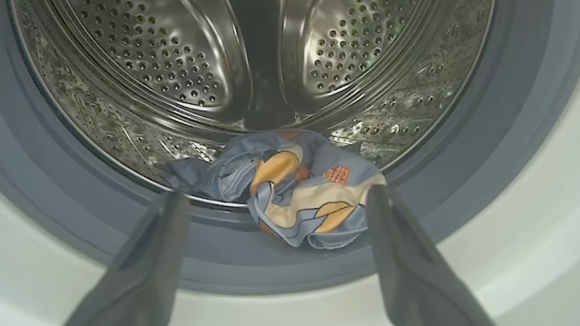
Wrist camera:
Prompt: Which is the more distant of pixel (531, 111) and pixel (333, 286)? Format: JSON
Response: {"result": "pixel (333, 286)"}

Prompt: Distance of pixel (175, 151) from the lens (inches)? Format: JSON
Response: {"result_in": 21.8}

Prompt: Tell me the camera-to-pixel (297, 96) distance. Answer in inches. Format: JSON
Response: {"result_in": 24.1}

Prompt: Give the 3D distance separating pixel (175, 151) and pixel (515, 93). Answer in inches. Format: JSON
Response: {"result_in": 15.8}

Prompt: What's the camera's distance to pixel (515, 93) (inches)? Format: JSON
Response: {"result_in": 10.0}

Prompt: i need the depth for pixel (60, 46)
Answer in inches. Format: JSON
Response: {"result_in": 20.0}

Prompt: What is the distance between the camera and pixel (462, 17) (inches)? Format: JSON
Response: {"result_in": 20.1}

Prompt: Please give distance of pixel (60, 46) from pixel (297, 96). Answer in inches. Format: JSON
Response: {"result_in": 11.6}

